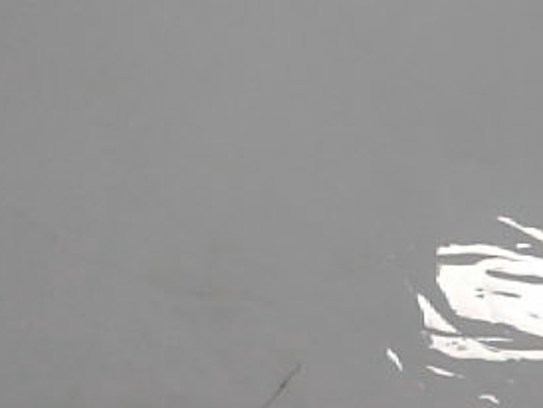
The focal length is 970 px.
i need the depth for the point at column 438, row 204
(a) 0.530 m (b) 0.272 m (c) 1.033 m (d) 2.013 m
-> (b) 0.272 m
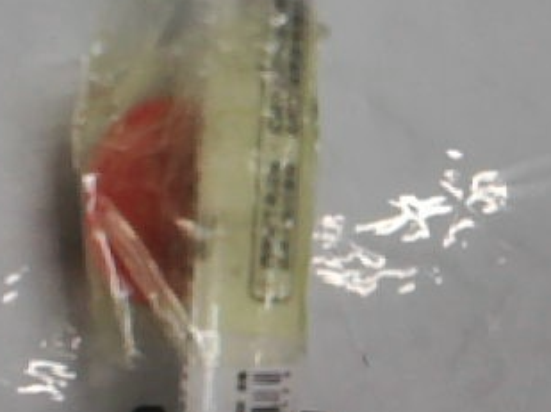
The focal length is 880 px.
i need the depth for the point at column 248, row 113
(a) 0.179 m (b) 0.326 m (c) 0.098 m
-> (c) 0.098 m
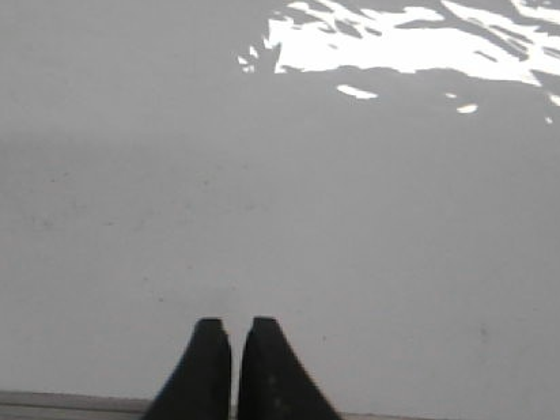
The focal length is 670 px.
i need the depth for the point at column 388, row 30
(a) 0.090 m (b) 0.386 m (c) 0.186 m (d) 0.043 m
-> (c) 0.186 m
